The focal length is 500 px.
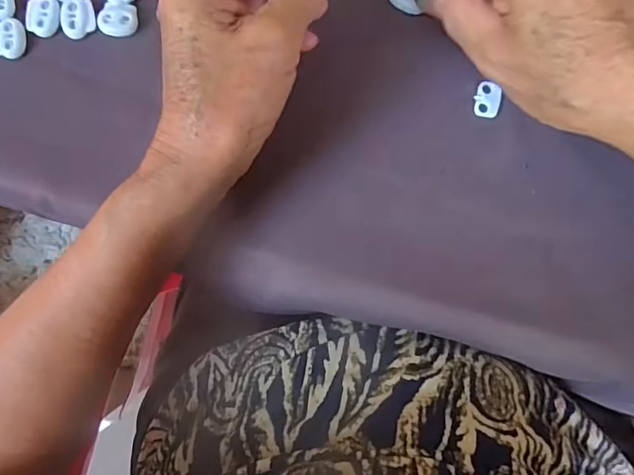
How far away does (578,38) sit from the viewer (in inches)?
8.07

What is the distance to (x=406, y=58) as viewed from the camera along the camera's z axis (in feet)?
0.921

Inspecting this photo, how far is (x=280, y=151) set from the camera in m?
0.273

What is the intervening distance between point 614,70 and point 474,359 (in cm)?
15.3

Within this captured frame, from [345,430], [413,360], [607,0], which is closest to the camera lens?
[607,0]

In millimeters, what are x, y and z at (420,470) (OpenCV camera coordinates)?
(45, 104, 222)

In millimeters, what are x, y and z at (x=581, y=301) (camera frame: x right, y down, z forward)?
(134, 34, 269)

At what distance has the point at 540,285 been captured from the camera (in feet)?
0.886

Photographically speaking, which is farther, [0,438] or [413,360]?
[413,360]

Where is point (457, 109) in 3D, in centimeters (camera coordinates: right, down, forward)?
(7.3, -6.8, 27.9)

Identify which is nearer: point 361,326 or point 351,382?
point 351,382

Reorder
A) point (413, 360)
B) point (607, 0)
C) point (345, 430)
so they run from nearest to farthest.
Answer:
point (607, 0), point (345, 430), point (413, 360)

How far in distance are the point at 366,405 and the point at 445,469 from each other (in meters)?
0.048

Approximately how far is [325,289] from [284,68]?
0.388ft

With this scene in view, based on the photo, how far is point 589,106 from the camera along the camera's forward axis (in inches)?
8.37

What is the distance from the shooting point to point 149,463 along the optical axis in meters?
0.283

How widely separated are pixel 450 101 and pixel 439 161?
0.033 meters

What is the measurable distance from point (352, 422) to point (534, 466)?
0.091 m

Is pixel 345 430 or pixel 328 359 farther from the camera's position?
pixel 328 359

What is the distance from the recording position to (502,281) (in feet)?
0.889

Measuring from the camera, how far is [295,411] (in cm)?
26.0

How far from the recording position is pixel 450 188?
277 mm

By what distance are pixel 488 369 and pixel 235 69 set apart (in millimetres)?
202
